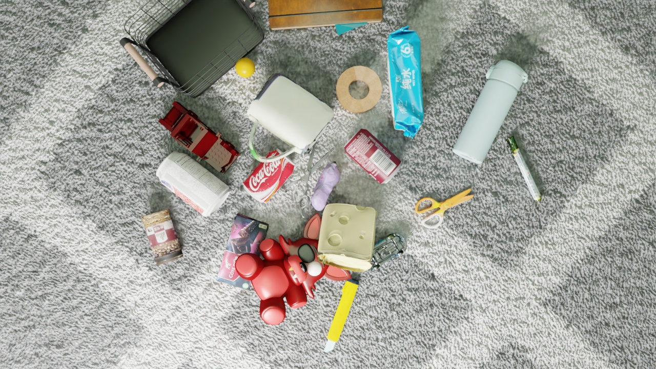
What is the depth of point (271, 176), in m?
0.934
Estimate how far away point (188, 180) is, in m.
0.925
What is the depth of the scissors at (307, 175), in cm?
95.1
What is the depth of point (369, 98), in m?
0.958
